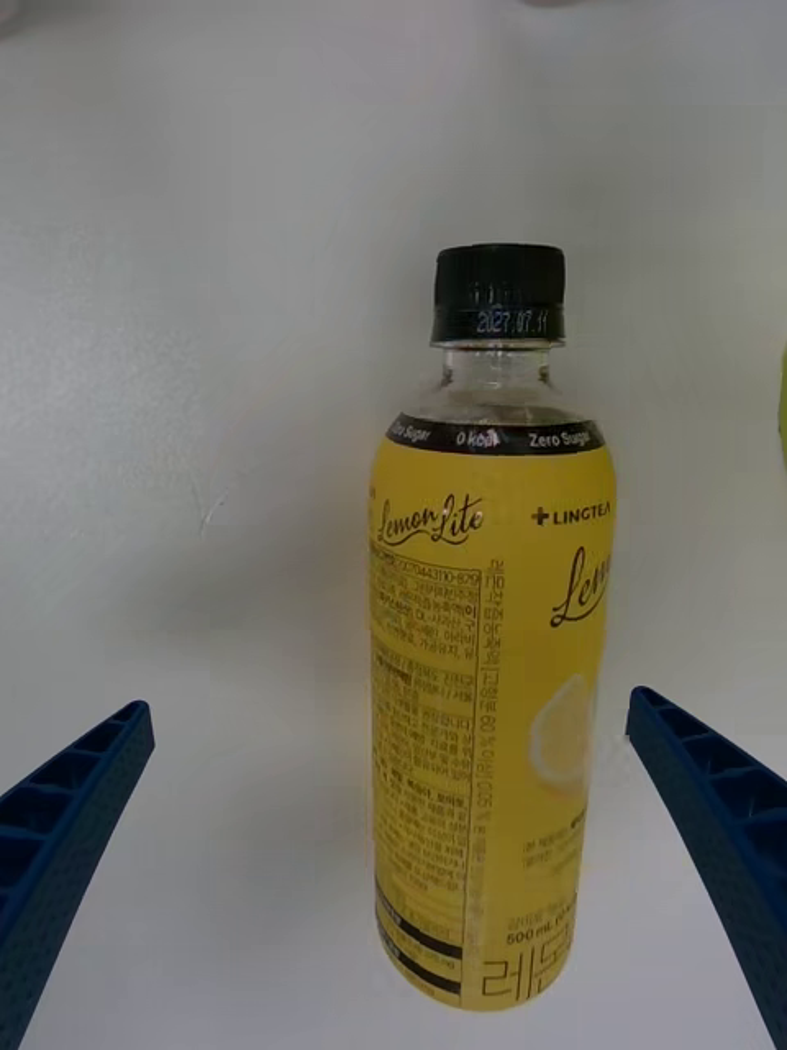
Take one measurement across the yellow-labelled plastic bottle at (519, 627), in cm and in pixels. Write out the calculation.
True span ~ 5.8 cm
Edges: (373, 627), (604, 627)
Span in the image = 604 - 373 = 231 px
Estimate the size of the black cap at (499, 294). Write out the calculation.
True span ~ 2.9 cm
Edges: (435, 294), (563, 294)
Span in the image = 563 - 435 = 128 px
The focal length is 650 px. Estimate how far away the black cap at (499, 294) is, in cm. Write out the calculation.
Distance = focal length * true span / span in the image = 650 * 2.9 / 128 = 14.7 cm
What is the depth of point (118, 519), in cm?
18.0
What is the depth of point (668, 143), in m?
0.185
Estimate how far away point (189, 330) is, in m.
0.170
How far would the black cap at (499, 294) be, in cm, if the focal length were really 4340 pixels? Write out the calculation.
Distance = focal length * true span / span in the image = 4340 * 2.9 / 128 = 98.3 cm
